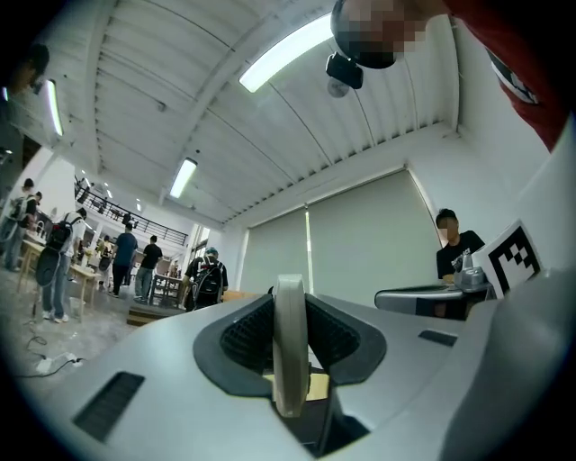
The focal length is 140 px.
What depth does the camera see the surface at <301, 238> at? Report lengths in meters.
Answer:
2.588 meters
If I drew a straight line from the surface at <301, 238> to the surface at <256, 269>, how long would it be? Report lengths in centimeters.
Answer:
130.8 centimeters
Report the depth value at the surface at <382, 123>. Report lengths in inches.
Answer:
56.7 inches
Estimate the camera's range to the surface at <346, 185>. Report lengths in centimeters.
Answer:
219.8 centimeters
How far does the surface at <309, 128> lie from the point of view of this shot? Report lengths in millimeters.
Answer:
1658 millimeters
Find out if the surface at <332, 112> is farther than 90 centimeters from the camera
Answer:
yes
